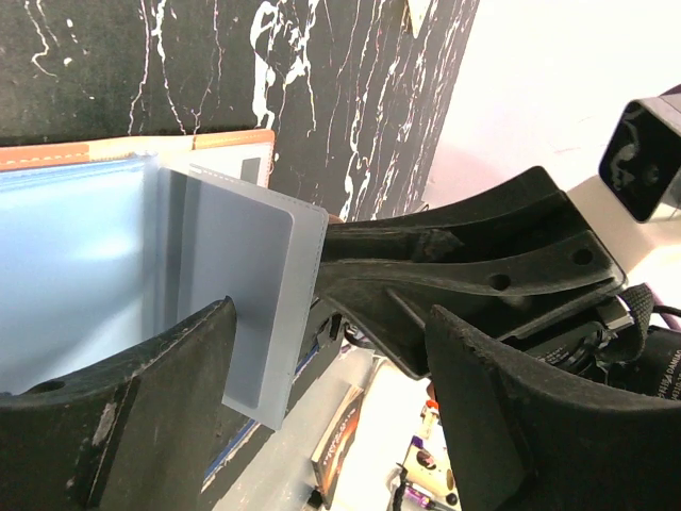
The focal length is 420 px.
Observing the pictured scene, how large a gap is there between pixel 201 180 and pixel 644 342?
0.723ft

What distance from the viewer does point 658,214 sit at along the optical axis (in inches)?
6.76

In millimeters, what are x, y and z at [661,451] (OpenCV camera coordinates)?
(37, 22, 46)

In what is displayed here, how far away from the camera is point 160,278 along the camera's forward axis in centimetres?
15.8

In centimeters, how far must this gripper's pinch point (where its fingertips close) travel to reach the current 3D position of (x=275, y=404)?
4.4

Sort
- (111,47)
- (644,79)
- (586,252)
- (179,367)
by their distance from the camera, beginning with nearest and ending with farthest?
(179,367)
(111,47)
(586,252)
(644,79)

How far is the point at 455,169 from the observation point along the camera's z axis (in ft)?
2.358

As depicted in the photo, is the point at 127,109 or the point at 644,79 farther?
the point at 644,79

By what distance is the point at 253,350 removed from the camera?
15.1 centimetres

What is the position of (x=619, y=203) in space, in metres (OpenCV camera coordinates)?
(0.132, -0.025, 0.189)

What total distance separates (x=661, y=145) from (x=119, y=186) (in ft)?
0.659

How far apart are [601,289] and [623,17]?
591mm

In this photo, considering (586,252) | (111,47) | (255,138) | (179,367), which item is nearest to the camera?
(179,367)

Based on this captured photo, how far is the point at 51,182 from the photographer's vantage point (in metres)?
0.110

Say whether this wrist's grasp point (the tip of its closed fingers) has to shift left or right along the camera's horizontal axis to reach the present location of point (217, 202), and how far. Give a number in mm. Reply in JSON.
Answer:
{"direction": "left", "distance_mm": 36}

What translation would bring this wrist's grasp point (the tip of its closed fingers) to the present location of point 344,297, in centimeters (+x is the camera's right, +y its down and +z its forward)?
(0.7, -0.2, 3.0)

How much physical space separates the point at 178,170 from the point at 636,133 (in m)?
0.187

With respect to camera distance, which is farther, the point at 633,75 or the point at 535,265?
the point at 633,75

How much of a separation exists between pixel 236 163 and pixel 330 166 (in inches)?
5.16

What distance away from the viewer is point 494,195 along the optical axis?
20.1 cm

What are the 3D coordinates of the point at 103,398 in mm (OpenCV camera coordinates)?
(-37, 23, 67)

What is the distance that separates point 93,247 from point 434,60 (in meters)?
0.449

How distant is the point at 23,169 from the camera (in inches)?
4.06

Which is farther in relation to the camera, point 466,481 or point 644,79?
point 644,79

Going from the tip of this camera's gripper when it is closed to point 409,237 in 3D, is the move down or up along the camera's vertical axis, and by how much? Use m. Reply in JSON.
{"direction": "up", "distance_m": 0.028}

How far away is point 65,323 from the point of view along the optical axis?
12.8 centimetres

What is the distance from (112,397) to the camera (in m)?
0.069
